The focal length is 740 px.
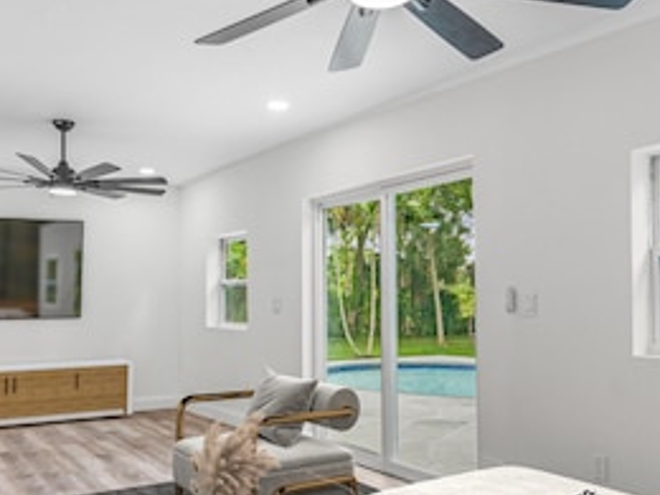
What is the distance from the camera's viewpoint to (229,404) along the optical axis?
7196 mm

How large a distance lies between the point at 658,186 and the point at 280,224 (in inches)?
133

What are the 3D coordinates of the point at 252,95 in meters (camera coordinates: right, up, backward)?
(-0.53, 1.00, -4.96)

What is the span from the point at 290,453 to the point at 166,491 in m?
1.16

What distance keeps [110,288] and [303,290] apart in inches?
117

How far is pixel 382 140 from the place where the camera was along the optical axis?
527 cm

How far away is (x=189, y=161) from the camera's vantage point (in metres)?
7.16

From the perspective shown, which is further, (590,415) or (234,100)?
(234,100)

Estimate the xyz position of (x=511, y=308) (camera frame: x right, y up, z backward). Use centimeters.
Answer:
(102, -35, -420)

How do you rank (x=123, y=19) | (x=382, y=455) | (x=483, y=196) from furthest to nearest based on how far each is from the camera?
(x=382, y=455) > (x=483, y=196) > (x=123, y=19)

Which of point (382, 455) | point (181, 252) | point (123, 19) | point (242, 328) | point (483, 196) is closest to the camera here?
point (123, 19)

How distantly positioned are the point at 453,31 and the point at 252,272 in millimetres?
4444

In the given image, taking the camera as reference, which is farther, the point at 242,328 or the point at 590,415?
the point at 242,328

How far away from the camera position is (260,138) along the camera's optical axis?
246 inches

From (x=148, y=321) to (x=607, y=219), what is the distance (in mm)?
5733

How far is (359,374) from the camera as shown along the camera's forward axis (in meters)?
5.57

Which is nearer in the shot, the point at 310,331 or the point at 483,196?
the point at 483,196

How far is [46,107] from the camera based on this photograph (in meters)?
5.19

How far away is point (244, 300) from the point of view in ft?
24.0

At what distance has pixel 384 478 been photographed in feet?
16.4

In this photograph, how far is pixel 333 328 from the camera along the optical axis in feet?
19.3

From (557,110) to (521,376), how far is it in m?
1.46

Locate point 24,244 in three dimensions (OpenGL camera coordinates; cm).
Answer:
(-318, 1, -750)
